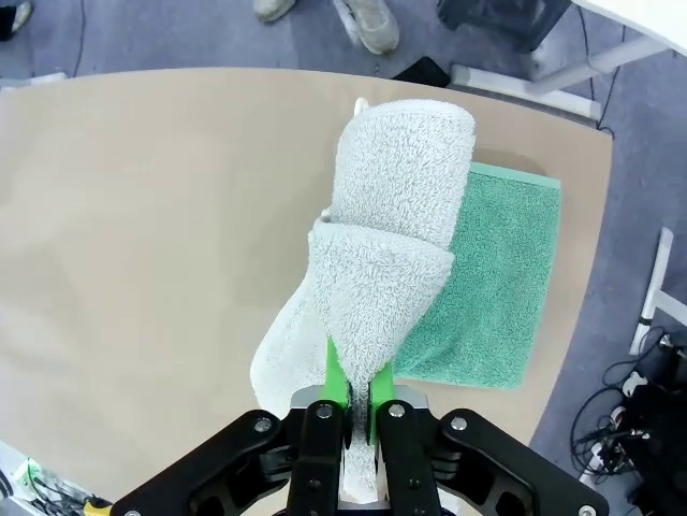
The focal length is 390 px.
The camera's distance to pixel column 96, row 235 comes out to 34 cm.
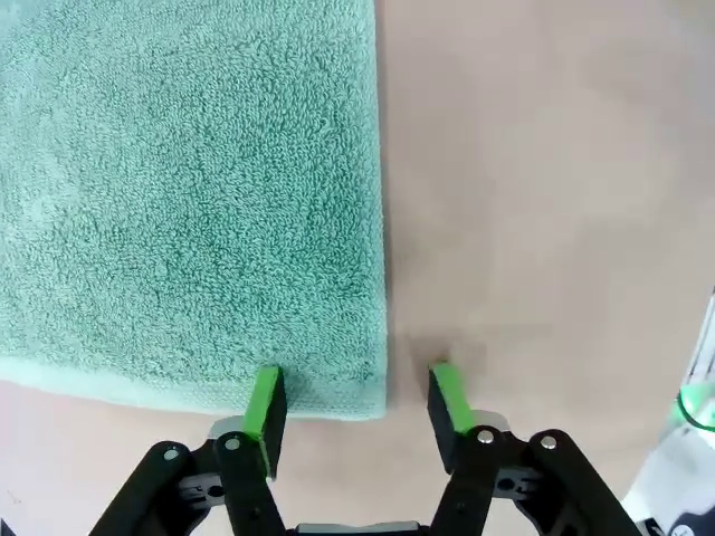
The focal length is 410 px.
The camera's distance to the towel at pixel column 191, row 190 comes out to 13 cm.
